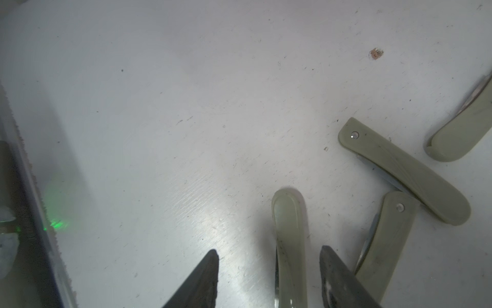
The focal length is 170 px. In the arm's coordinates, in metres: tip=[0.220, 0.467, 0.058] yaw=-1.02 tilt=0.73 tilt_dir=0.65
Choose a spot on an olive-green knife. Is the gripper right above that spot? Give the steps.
Olive-green knife: at (288, 239)
Where the gripper would land: (262, 243)
Error right in the picture: about 0.020 m
Error up in the picture: about 0.003 m
Picture right, in the arm's axes = (cos(yaw), sin(yaw)) = (cos(-1.02), sin(-1.02)) = (0.523, -0.852)
Picture up, in the arm's axes = (-sin(yaw), cos(yaw)) = (0.852, 0.523)
Move = error right * picture right + error up * picture up = 0.020 * (0.523, -0.852) + 0.003 * (0.852, 0.523) = (0.013, -0.015) m
Target = tip + move = (0.220, 0.467) + (0.013, -0.015) = (0.233, 0.452) m
Distance to move = sqrt(0.013^2 + (-0.015)^2) = 0.01985 m
Lined up (within 0.02 m)? 0.01985 < 0.02, so yes
